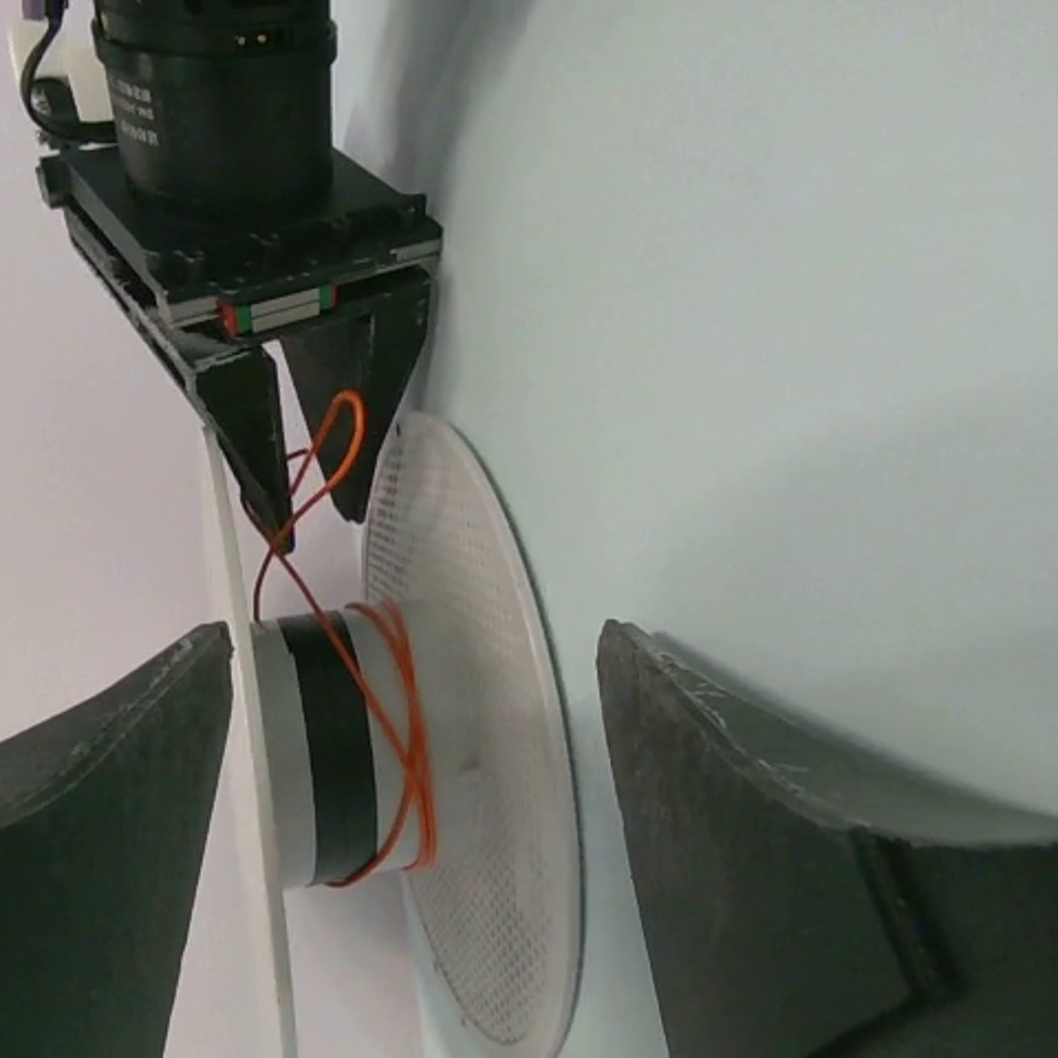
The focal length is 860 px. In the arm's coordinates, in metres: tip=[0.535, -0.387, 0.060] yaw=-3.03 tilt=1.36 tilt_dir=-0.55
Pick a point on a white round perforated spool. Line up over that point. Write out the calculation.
White round perforated spool: pixel (501, 913)
Where the gripper would land: (624, 616)
Offset right in the picture: about -0.060 m
Offset up in the picture: about -0.108 m
Picture right, in the arm's axes = (cos(yaw), sin(yaw)) = (cos(-3.03), sin(-3.03)) = (-0.994, -0.111)
Picture up, in the arm's axes = (-sin(yaw), cos(yaw)) = (0.111, -0.994)
Move = offset right * picture right + offset up * picture up = -0.060 * (-0.994, -0.111) + (-0.108) * (0.111, -0.994) = (0.048, 0.114) m
Goal = tip + move = (0.535, -0.387) + (0.048, 0.114) = (0.583, -0.273) m
Length of the move = sqrt(0.048^2 + 0.114^2) = 0.124 m
Lined up to begin with (within 0.02 m)? 0.124 >= 0.02, so no
